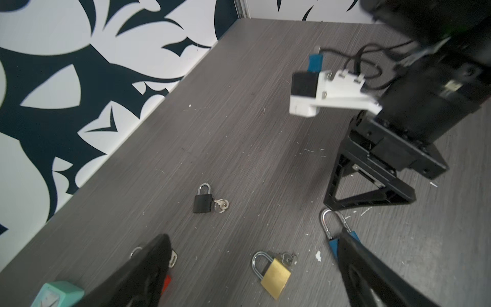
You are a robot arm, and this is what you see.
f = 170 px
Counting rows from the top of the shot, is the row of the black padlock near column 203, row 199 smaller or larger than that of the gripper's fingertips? smaller
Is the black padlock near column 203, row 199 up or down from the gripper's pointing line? down
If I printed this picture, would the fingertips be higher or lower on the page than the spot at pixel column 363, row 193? lower
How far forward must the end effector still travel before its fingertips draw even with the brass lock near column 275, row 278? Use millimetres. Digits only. 68
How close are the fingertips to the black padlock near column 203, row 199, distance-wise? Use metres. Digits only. 0.23
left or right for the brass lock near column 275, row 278 right
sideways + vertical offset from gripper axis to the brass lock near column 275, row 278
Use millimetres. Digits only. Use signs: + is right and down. 32, 161
